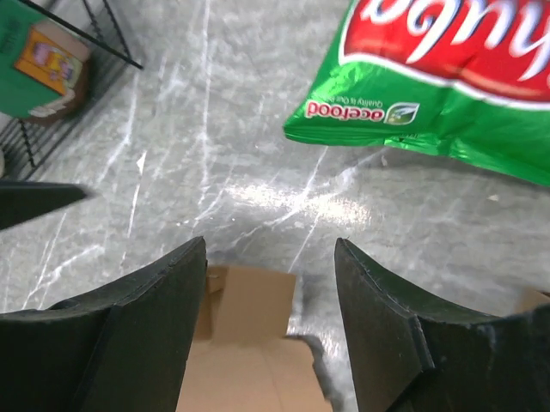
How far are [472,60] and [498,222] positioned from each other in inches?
4.46

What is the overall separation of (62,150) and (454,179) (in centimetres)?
46.4

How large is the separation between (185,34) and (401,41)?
27.7 cm

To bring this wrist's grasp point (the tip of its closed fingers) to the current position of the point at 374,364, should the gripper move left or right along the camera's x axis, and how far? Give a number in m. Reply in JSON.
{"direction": "right", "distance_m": 0.029}

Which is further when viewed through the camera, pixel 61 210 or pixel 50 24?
pixel 61 210

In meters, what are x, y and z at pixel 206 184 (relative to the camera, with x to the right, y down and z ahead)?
(-0.073, -0.020, 0.330)

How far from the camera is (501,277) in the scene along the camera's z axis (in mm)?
217

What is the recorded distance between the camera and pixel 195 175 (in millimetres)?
338

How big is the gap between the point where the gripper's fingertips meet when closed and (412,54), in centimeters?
11.8

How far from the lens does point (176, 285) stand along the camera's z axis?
0.346 ft

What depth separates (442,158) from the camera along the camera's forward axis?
239mm

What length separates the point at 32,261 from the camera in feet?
1.473

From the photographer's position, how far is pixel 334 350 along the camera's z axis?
25.9 cm

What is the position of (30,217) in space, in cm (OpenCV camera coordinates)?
(-16.4, 0.9, 21.9)

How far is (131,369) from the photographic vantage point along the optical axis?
0.249 feet

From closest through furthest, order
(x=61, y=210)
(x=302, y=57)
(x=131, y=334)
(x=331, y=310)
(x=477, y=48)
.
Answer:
(x=131, y=334), (x=477, y=48), (x=331, y=310), (x=302, y=57), (x=61, y=210)

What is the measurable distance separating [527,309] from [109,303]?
226 mm

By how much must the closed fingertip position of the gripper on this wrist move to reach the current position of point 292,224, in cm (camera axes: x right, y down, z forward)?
(1.5, -0.1, 13.6)

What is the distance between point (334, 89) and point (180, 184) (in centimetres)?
21.3

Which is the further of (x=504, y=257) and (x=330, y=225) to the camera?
(x=330, y=225)

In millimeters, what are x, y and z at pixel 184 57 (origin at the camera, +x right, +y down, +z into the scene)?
(-104, -158, 361)

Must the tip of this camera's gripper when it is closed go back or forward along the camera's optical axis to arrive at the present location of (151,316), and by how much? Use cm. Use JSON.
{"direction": "back", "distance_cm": 6.2}

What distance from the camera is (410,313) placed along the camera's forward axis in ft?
0.227

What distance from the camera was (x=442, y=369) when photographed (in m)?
0.055

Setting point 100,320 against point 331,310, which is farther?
point 331,310

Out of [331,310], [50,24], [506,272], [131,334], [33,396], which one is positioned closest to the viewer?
[33,396]

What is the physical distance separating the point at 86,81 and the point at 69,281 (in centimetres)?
24.2
